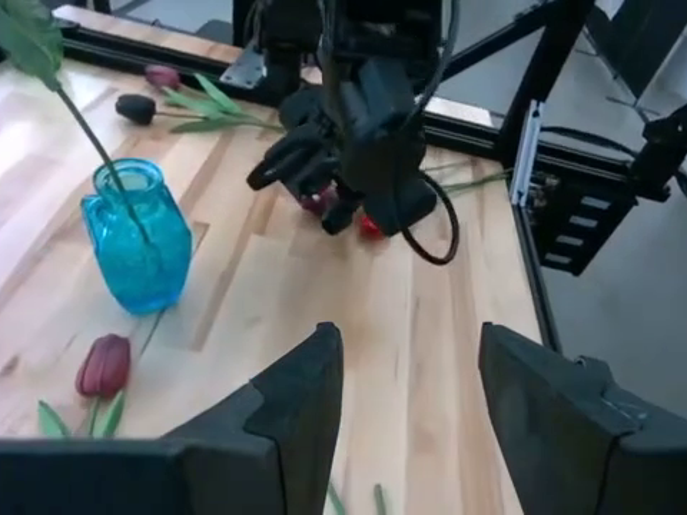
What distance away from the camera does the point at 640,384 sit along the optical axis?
158.7 cm

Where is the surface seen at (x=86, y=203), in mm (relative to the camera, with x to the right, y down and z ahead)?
(-196, -41, 366)

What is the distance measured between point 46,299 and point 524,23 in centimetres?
62.3

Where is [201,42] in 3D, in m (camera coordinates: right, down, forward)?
(-0.248, -0.378, 0.828)

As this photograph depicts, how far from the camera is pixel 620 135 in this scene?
2980 millimetres

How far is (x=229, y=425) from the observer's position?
6.2 cm

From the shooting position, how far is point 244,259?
0.48m

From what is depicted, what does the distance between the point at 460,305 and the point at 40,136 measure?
0.52m

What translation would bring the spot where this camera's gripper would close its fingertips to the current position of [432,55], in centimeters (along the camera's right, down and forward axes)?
(4.7, -16.4, 21.9)

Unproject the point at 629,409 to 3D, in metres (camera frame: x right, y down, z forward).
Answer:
(0.041, 0.022, 0.063)

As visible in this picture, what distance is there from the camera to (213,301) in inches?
17.15

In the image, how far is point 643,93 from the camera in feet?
11.08

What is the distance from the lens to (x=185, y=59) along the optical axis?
73.5cm

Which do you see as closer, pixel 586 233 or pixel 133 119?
pixel 133 119

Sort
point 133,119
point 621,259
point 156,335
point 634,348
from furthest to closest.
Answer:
point 621,259 > point 634,348 > point 133,119 > point 156,335

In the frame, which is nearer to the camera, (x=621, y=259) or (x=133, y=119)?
(x=133, y=119)

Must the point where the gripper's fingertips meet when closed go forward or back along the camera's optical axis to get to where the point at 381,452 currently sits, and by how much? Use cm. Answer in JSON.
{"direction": "forward", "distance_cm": 25.2}

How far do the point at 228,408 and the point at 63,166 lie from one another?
1.842ft

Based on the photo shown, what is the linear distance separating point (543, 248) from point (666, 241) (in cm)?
196.6

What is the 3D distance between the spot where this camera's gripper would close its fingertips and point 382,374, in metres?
0.31

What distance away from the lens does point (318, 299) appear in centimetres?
45.9

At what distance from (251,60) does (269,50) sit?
0.302 ft

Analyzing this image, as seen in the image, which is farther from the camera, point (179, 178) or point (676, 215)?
point (676, 215)

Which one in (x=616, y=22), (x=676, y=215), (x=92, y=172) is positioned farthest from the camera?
(x=616, y=22)

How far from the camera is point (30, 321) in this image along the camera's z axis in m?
0.39

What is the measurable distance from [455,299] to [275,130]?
1.165 feet

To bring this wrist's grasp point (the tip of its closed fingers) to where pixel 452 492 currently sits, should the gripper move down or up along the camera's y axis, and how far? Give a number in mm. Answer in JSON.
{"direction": "down", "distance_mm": 160}
